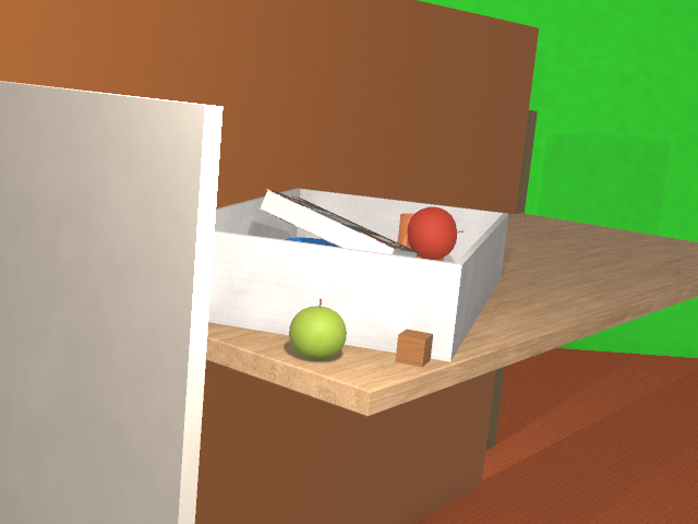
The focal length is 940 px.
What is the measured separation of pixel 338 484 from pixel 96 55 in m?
1.256

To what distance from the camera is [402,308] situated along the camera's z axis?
1.156 m

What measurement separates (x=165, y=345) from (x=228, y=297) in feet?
1.419

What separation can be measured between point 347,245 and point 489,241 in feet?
0.781

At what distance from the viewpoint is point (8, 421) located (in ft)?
3.071

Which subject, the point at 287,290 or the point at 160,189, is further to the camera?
the point at 287,290

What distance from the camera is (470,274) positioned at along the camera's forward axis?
1.233 m

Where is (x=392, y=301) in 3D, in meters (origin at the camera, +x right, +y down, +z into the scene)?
(0.053, 0.049, 1.158)

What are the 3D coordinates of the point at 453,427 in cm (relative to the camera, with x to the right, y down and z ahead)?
(30.3, 48.0, 275.2)

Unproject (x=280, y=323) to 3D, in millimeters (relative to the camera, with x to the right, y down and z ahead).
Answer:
(-87, 79, 1200)

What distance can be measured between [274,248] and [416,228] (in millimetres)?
296

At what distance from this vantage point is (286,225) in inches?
68.08

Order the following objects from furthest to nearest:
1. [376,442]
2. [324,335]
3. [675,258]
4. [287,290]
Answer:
[376,442]
[675,258]
[287,290]
[324,335]

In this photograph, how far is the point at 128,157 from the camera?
0.789m

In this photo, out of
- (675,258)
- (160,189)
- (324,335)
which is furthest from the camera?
(675,258)

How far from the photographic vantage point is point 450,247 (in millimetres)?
1417

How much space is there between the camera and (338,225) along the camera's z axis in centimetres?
131.1

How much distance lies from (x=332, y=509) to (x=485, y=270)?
1.108 meters

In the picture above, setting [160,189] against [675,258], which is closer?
[160,189]

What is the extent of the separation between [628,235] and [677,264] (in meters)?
0.431

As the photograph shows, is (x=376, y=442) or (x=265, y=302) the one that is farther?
(x=376, y=442)

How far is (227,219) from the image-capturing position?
1.439 m

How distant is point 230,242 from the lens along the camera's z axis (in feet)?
3.940
